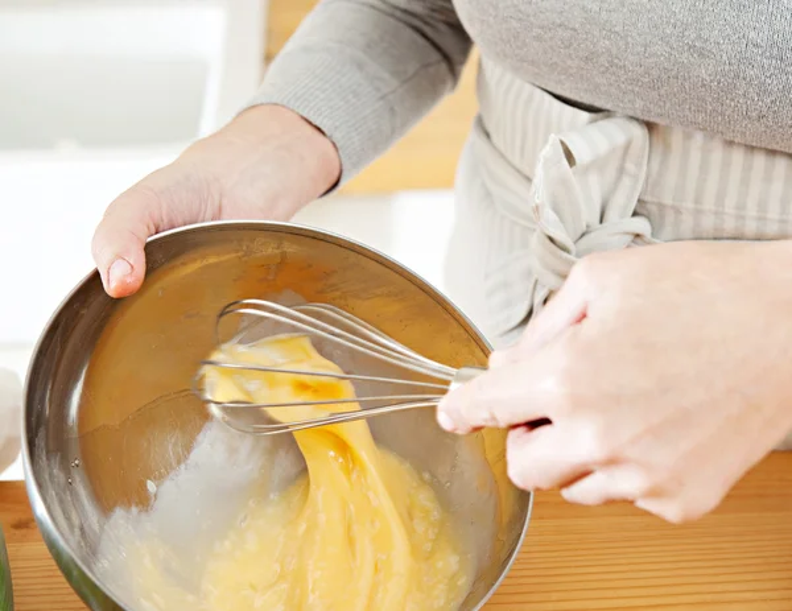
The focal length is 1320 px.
camera depth of the spot at pixel column 205, row 252 ... 65.6 centimetres
measured depth of the whisk ... 70.9 centimetres
the spot at pixel column 541, row 471 distance to camera ... 56.0 centimetres
depth at the spot at pixel column 622, row 164 ... 69.6 centimetres
distance camera to the spot at pixel column 730, row 153 ... 67.8 centimetres
